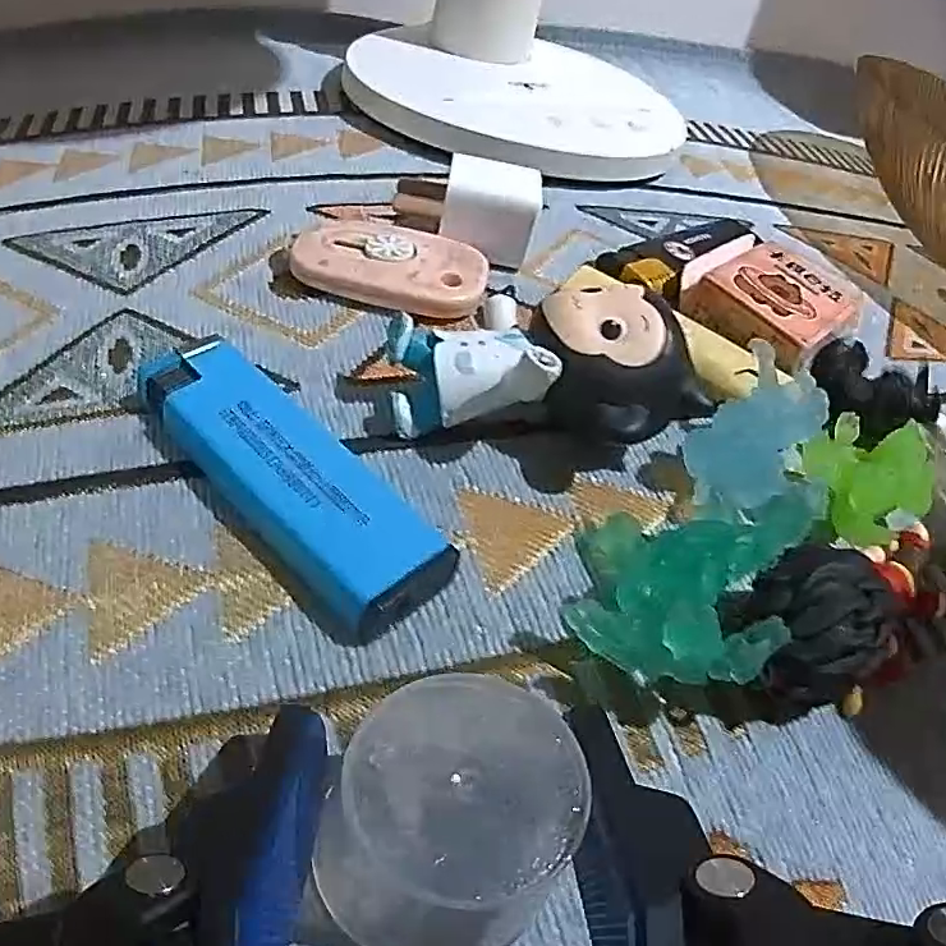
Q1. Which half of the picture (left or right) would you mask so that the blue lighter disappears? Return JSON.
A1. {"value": "left"}

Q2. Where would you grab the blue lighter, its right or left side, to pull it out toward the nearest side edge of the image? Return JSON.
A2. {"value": "left"}

